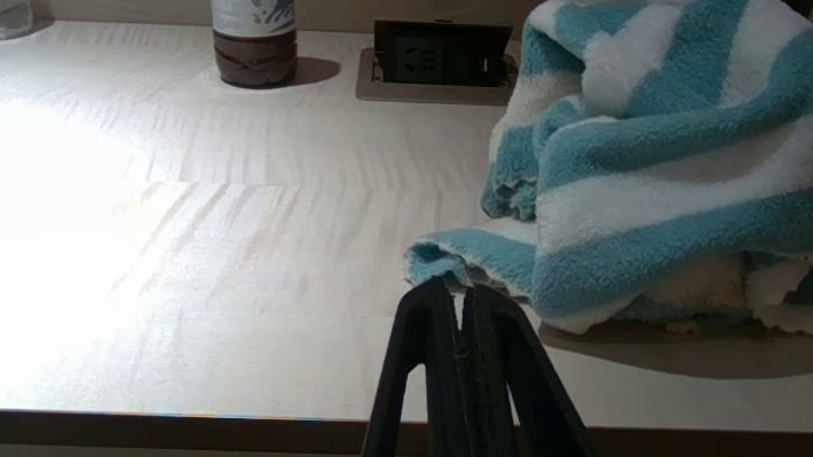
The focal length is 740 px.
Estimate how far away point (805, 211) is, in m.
0.295
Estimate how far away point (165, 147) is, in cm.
48.6
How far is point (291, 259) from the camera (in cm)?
38.6
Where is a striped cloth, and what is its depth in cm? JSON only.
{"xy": [675, 206], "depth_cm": 30.1}
